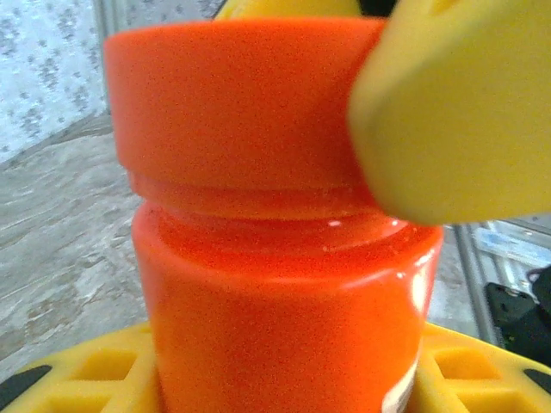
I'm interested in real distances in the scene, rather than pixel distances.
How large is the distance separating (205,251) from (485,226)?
69.6 cm

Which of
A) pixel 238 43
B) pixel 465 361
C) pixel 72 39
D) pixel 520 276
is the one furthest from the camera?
pixel 72 39

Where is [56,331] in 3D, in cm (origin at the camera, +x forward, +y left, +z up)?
(33.7, 22.5, -12.6)

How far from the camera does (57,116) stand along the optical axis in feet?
1.94

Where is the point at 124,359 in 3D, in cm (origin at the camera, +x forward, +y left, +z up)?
(6.6, 3.1, -3.0)

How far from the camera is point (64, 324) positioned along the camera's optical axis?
34.3 centimetres

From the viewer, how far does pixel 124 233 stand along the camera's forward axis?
450mm

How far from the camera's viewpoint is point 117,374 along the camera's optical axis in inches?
2.65

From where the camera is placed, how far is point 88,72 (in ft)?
2.08

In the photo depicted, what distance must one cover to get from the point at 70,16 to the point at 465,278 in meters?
0.77

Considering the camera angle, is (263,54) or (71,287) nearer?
(263,54)

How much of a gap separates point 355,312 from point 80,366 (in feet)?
0.17

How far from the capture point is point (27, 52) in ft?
1.65

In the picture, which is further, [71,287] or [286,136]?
[71,287]

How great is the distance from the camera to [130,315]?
1.197 ft

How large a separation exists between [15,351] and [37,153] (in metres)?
0.35

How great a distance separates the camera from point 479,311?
1.528 ft

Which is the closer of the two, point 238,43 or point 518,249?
point 238,43

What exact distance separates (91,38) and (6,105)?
0.21 meters

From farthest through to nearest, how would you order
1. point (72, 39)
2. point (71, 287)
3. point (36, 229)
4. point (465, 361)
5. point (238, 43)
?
1. point (72, 39)
2. point (36, 229)
3. point (71, 287)
4. point (465, 361)
5. point (238, 43)

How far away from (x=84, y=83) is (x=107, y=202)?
11.51 inches

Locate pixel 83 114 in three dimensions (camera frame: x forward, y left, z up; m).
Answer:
(0.654, 0.382, 0.182)

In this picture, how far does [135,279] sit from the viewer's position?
1.316 ft
